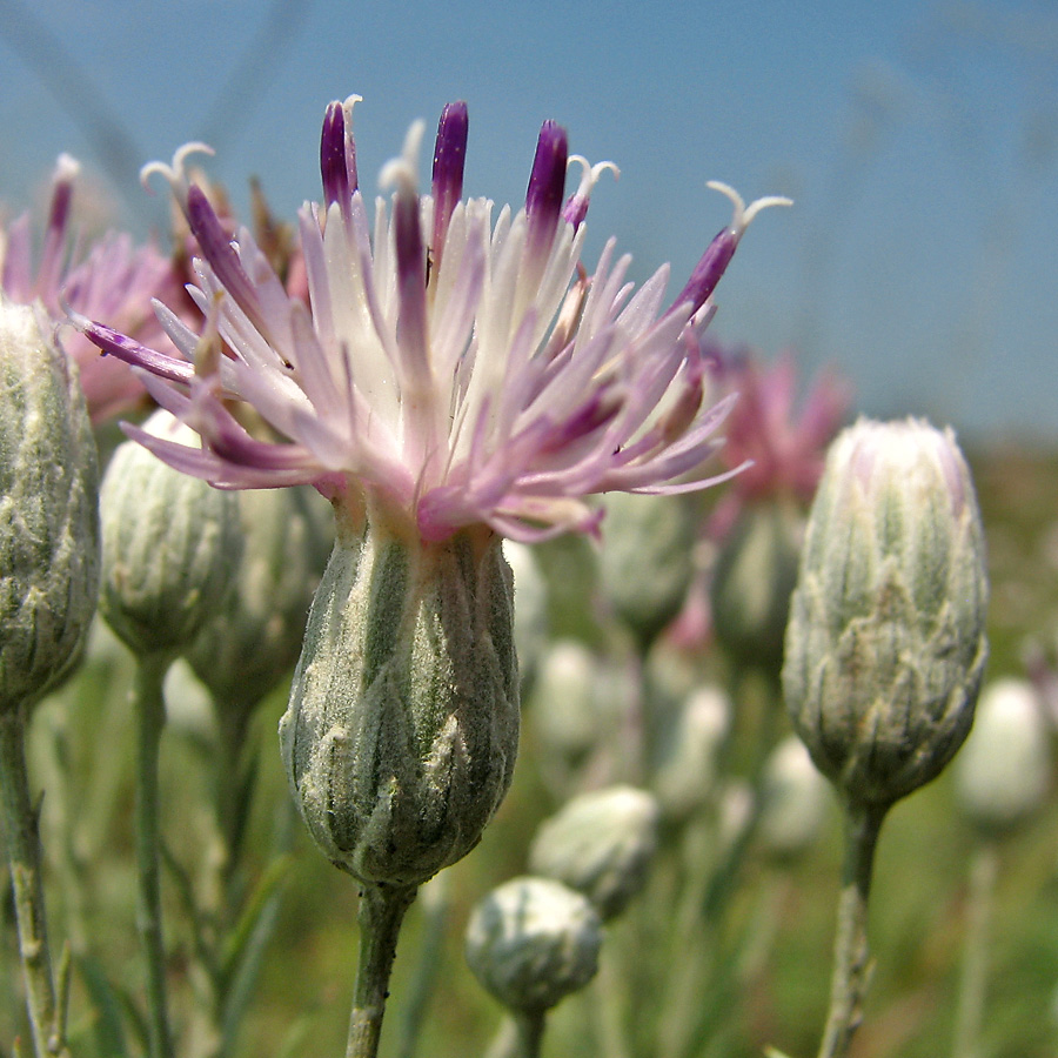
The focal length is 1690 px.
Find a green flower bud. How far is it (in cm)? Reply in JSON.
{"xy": [889, 610], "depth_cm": 6.8}
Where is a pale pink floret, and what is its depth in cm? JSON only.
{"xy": [441, 354], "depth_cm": 5.9}
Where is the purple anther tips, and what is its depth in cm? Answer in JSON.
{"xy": [448, 169], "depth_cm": 6.5}
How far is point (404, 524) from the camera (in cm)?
5.8
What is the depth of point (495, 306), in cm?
6.0
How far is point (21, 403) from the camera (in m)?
0.061
